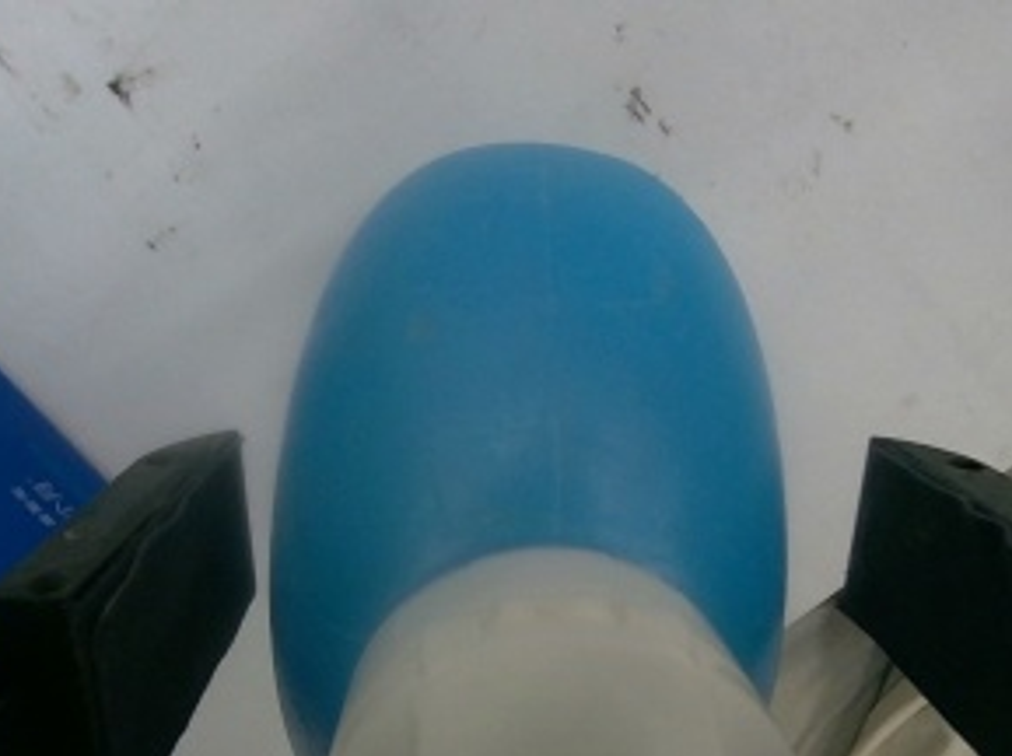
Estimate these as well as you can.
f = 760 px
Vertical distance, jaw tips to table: 0.120 meters
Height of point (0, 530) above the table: 0.048 meters
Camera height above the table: 0.229 meters
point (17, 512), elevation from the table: 0.039 meters
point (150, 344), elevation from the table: 0.000 meters
